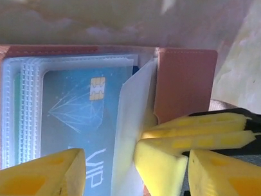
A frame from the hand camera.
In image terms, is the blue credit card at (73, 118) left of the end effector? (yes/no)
Yes
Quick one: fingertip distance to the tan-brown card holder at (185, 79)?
85 mm
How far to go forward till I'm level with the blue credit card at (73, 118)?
19 mm
